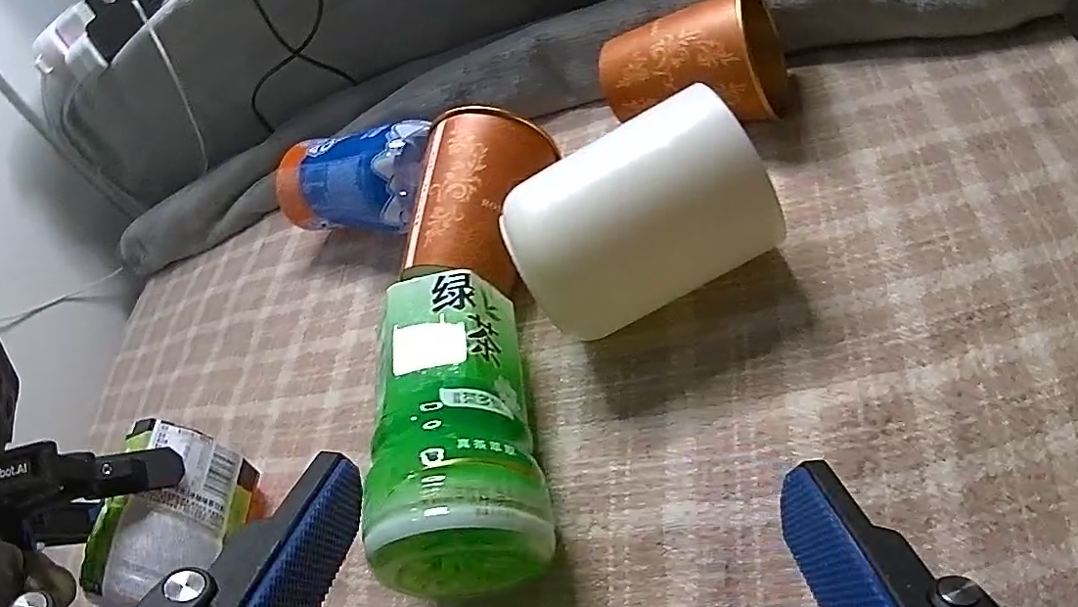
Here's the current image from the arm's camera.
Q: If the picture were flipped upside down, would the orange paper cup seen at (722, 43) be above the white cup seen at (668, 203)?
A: no
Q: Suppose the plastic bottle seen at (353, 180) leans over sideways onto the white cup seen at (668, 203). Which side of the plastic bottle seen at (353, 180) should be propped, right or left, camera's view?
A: right
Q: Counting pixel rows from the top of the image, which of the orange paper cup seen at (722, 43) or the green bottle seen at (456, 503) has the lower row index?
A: the orange paper cup
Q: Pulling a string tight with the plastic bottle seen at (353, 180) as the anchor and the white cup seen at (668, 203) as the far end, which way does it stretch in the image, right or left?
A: right
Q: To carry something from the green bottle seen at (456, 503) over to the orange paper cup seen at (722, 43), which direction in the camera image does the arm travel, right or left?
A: right
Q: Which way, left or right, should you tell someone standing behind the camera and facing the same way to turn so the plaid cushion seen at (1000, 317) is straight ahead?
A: right
